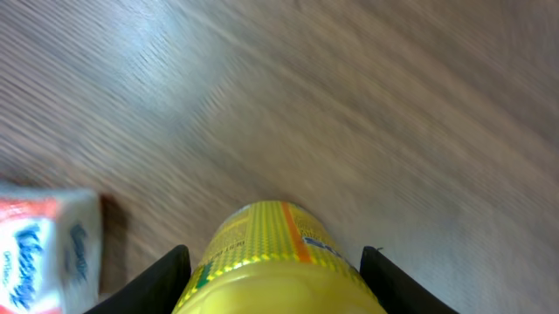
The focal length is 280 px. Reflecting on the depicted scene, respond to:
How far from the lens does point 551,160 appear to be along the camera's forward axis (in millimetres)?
143

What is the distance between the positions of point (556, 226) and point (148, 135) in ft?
0.686

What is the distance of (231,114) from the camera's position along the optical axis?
13.5 centimetres

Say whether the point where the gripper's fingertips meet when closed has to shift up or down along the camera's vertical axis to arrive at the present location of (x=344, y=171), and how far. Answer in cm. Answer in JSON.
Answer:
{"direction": "up", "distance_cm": 2.7}

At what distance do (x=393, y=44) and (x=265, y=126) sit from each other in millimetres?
74

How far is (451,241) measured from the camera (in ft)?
0.465

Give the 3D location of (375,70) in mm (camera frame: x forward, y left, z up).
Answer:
(137, -48, 42)

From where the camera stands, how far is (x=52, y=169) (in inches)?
5.16

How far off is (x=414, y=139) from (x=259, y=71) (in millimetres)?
83

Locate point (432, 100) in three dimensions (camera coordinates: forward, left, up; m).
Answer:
(0.139, -0.077, 0.027)

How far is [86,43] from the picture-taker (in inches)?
5.12

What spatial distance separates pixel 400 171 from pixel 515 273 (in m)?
0.081

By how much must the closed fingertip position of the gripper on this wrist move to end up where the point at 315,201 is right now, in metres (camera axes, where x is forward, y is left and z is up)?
(0.043, -0.019, 0.013)

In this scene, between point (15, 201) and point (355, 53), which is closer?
point (15, 201)

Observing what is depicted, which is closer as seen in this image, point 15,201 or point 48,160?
point 15,201

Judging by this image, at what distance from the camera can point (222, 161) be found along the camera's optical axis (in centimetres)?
13.5

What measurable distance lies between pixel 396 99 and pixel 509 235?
0.091 meters

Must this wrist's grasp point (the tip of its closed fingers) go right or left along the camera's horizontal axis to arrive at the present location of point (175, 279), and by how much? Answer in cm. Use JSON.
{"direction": "left", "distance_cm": 2.8}

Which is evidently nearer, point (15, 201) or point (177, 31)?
point (15, 201)

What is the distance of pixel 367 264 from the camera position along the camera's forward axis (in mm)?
87

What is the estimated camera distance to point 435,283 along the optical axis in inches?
5.59

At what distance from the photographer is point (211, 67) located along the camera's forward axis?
0.438ft

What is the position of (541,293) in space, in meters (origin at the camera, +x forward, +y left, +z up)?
(0.145, -0.136, -0.071)

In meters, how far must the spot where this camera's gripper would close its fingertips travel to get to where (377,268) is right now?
0.033

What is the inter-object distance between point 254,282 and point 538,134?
163 millimetres
